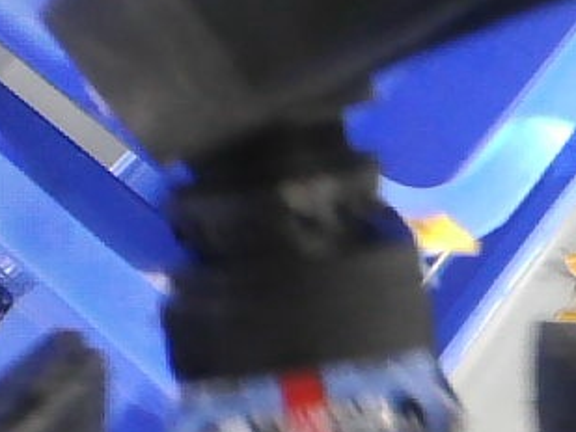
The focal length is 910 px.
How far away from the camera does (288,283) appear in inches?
4.40

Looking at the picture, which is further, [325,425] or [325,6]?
[325,425]

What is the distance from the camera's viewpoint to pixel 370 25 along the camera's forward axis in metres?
0.084

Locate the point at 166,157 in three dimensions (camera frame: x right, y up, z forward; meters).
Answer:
(-0.014, 0.007, 0.105)

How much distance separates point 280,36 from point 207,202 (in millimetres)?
30

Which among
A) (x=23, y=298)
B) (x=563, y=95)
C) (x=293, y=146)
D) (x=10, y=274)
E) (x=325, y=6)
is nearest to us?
(x=325, y=6)

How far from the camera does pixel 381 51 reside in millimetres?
88

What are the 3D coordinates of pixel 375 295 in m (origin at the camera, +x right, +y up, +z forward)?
(0.011, -0.010, 0.113)

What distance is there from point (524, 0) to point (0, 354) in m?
0.305

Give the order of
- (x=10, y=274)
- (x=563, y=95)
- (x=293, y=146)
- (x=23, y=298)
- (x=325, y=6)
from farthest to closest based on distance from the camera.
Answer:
(x=23, y=298), (x=10, y=274), (x=563, y=95), (x=293, y=146), (x=325, y=6)

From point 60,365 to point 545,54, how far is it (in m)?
0.172

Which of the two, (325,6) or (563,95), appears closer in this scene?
(325,6)

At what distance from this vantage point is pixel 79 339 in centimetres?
11.2

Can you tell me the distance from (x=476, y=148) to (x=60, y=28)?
143 millimetres

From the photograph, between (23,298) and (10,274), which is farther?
(23,298)

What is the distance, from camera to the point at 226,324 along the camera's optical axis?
0.114m

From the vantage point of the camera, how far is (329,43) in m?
0.086

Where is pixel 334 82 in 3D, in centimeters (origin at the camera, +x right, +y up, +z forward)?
(0.5, 1.3, 8.8)

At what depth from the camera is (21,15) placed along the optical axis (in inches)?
9.26

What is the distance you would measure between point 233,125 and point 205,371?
3.5 centimetres

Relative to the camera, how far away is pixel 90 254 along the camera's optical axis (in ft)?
0.667

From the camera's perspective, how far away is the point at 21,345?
1.155 ft
